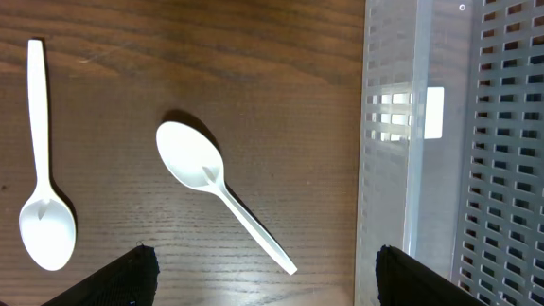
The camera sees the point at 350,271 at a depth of 29 cm.
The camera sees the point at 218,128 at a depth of 24 cm.
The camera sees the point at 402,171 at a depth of 20 cm.
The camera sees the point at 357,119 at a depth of 27 cm.
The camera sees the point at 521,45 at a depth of 24 cm.
